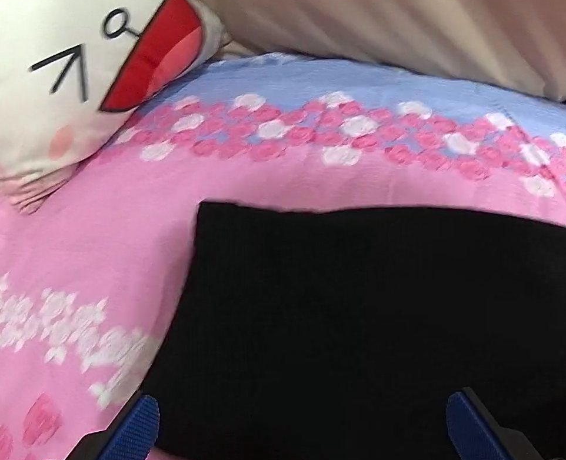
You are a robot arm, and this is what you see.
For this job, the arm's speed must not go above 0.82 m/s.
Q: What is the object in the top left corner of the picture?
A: A white cartoon-face pillow
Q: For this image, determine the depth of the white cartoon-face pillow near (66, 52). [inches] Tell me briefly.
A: Roughly 11.8 inches.
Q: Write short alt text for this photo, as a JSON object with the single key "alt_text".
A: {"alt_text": "Black cloth lying on a pink floral bed sheet, seen from above a gripper"}
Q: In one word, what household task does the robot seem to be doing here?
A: Folding
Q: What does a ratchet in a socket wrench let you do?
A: It lets you keep turning a fastener by swinging the handle back and forth without taking the wrench off.
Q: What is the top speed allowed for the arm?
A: The arm may move at up to 0.82 m/s.
